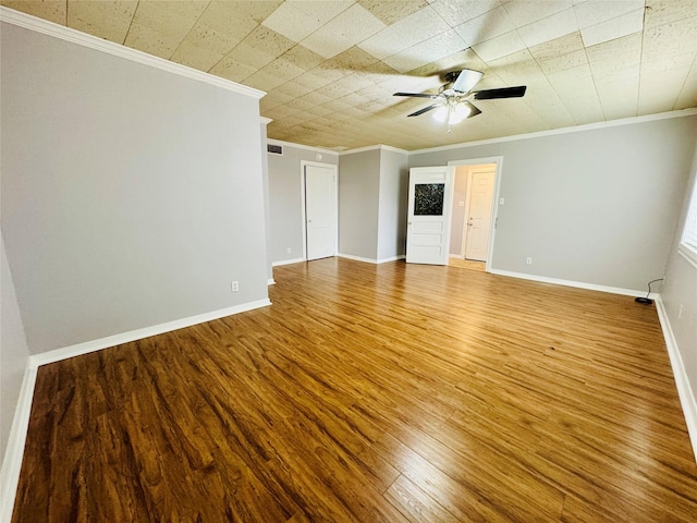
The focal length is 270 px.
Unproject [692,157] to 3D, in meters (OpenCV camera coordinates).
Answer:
(4.22, -1.28, 3.36)

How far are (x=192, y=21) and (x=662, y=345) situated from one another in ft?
15.5

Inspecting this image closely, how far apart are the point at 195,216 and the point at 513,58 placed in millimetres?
3208

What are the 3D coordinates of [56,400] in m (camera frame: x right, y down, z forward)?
(-1.91, 0.91, 1.79)

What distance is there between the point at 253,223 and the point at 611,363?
12.1 feet

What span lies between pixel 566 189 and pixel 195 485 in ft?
18.3

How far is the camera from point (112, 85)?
2230 millimetres

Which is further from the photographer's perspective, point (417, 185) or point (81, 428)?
point (417, 185)

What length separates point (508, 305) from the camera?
3.58 m

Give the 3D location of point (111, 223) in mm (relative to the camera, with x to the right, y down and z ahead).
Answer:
(-2024, -321, 2334)

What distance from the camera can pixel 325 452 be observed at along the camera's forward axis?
144 centimetres

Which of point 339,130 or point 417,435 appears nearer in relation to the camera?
point 417,435

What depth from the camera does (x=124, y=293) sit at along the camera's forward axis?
2.46 m

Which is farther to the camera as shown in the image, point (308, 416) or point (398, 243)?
point (398, 243)

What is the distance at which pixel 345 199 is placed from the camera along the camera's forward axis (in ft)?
21.1

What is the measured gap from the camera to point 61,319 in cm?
220

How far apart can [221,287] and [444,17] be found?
3.09 meters

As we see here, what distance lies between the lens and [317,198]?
6145 millimetres

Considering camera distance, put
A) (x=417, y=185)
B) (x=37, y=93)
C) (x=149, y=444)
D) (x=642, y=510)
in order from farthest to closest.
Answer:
1. (x=417, y=185)
2. (x=37, y=93)
3. (x=149, y=444)
4. (x=642, y=510)

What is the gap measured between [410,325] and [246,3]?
293 cm

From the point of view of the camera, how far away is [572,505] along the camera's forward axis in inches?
46.8

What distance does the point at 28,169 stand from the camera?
6.46 feet

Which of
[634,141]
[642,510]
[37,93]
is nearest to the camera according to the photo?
[642,510]
